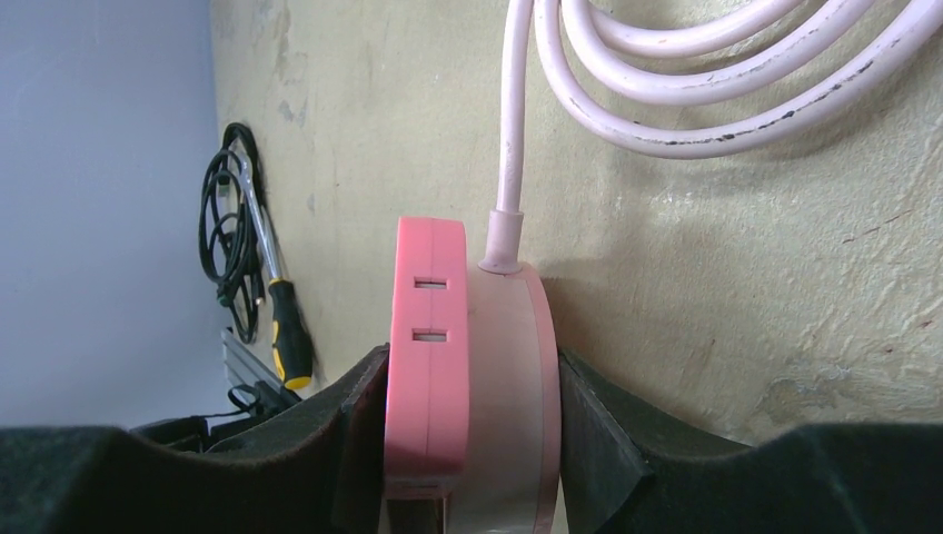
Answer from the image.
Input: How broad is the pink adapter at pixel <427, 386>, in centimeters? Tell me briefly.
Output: The real width of the pink adapter at pixel <427, 386> is roughly 1.6 cm.
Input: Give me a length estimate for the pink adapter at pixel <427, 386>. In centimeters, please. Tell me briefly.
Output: Taking its longest dimension, the pink adapter at pixel <427, 386> measures about 6.3 cm.
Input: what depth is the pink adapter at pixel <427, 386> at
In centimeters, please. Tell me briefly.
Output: Measured from the camera, the pink adapter at pixel <427, 386> is 9.6 cm away.
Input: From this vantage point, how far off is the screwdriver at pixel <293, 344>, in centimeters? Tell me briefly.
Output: The screwdriver at pixel <293, 344> is at a depth of 39.6 cm.
